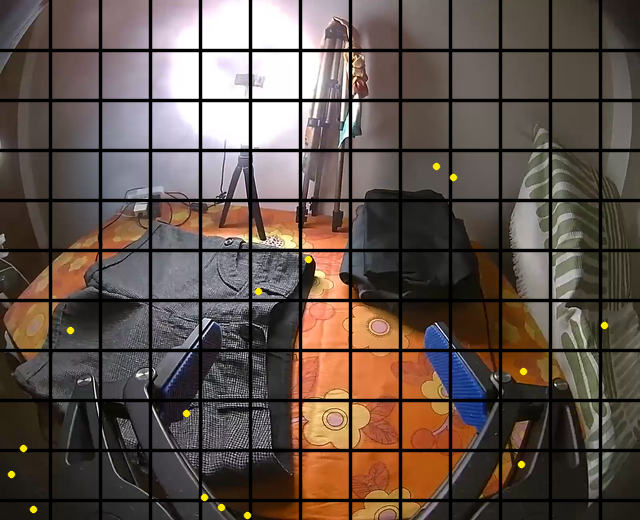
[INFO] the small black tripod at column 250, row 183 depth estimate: 48.8 cm
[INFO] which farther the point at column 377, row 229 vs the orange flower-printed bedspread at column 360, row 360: the point at column 377, row 229
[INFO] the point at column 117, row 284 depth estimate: 30.8 cm
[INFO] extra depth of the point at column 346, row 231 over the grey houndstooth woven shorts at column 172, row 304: 29.2 cm
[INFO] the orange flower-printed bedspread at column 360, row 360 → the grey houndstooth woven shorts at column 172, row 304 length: 27.2 cm
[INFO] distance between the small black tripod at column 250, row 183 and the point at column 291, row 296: 26.1 cm
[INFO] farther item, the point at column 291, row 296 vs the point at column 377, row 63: the point at column 377, row 63
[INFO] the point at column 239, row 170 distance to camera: 48.7 cm
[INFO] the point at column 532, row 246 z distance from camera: 44.6 cm
